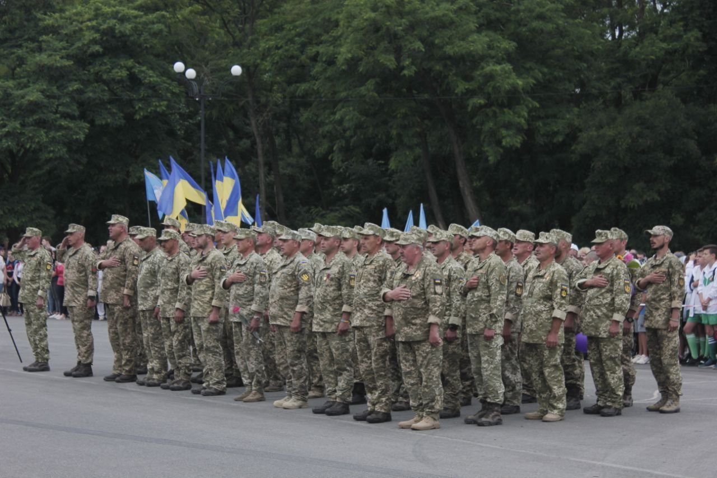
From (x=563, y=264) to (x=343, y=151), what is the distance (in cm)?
2946

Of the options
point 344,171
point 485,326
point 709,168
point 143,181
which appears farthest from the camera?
point 344,171

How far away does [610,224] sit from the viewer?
35.8 metres

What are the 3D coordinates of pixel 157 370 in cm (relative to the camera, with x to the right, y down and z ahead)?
(-284, 185, 1391)

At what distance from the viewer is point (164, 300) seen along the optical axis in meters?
13.6

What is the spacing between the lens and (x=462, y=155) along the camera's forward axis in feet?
121

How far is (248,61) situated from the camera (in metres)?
44.2

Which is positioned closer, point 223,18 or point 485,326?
point 485,326

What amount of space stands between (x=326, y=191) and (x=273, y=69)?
36.0 ft

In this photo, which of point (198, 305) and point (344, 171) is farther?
point (344, 171)

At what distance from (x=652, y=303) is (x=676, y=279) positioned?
389 millimetres

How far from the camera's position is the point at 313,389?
13.2 meters

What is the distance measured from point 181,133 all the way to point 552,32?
1675 centimetres

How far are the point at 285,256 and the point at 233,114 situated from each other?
35.5m

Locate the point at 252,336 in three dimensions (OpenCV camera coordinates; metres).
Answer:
(-1.35, 1.24, 12.54)

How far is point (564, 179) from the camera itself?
39000 mm

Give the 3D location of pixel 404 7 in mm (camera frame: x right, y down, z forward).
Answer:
(1632, -8290, 35281)

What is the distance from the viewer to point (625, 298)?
11367 millimetres

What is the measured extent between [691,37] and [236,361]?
26954 millimetres

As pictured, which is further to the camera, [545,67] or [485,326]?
[545,67]

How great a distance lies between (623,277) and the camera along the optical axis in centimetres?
1138

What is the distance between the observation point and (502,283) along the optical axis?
10906 mm

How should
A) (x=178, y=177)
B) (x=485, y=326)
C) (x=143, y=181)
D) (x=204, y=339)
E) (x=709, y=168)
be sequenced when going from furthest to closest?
1. (x=143, y=181)
2. (x=709, y=168)
3. (x=178, y=177)
4. (x=204, y=339)
5. (x=485, y=326)
